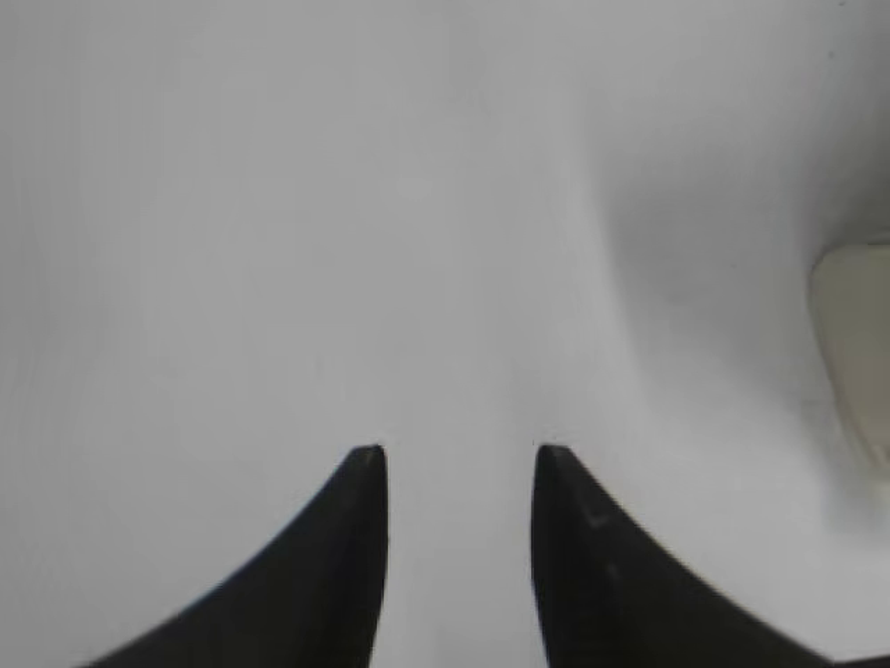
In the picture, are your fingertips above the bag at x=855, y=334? no
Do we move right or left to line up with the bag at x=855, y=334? right
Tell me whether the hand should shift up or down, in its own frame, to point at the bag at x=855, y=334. down
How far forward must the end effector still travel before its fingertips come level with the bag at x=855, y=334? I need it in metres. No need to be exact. around 0.22m
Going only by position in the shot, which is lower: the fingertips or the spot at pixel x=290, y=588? the spot at pixel x=290, y=588
